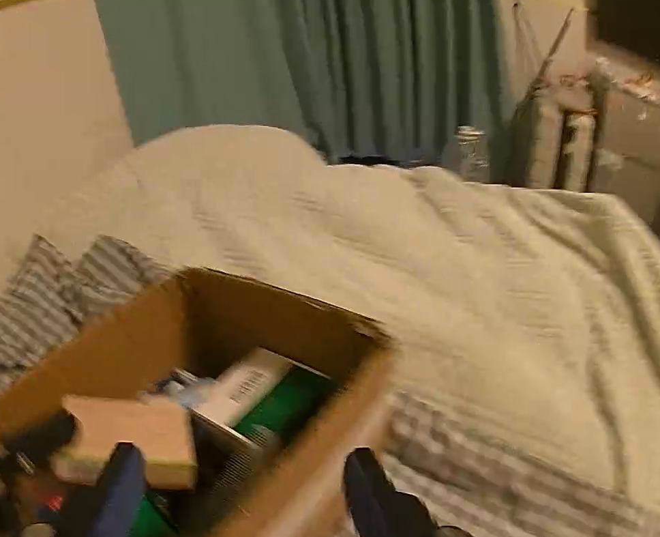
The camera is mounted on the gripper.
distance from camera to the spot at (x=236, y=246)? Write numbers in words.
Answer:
five hundred eighty-seven millimetres
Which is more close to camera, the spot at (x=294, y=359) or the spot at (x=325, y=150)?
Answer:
the spot at (x=294, y=359)
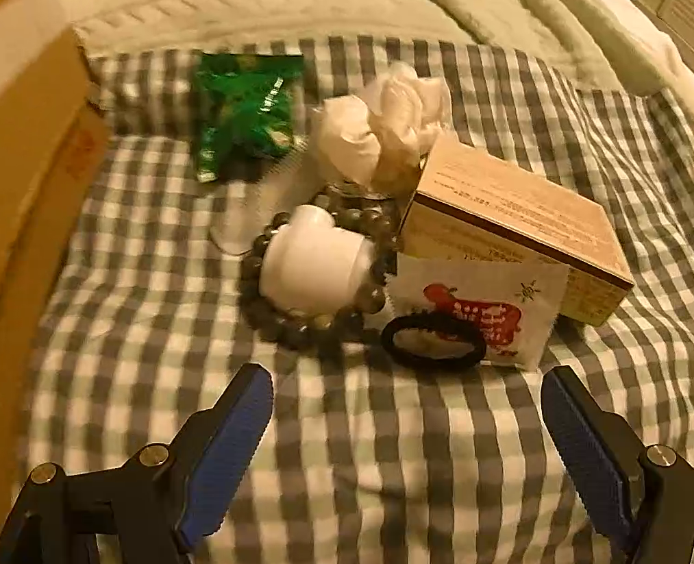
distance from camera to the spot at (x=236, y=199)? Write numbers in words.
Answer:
two hundred eighteen millimetres
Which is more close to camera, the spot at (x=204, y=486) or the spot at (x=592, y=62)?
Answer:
the spot at (x=204, y=486)
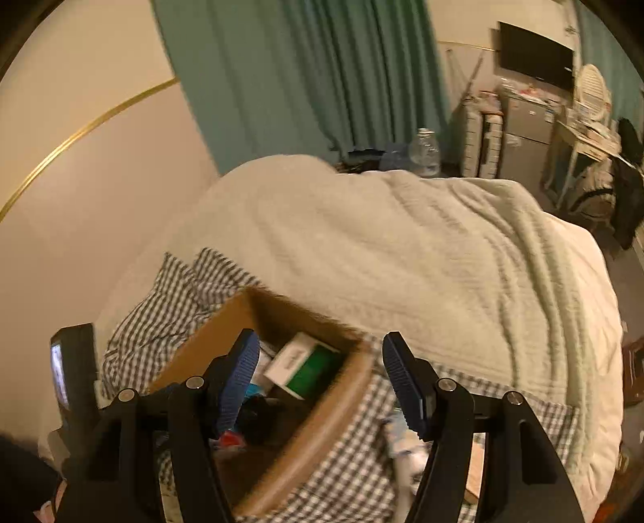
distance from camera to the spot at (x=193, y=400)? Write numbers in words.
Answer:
sixty millimetres
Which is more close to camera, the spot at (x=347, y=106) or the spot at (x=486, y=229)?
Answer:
the spot at (x=486, y=229)
